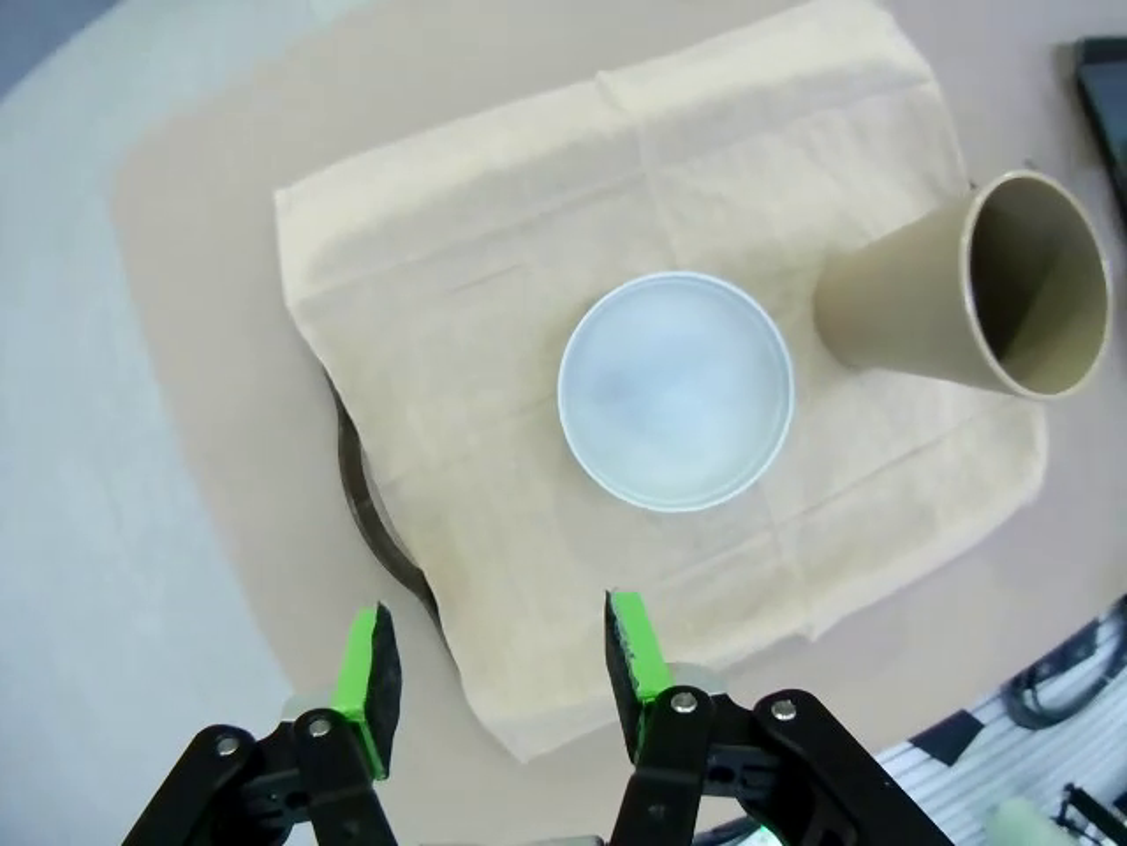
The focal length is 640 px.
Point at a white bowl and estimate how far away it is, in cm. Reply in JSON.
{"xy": [675, 395], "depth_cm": 33.1}
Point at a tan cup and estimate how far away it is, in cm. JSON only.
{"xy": [983, 295], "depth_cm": 26.3}
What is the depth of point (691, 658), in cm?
35.3
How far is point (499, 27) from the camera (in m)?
0.330
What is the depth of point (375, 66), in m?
0.333
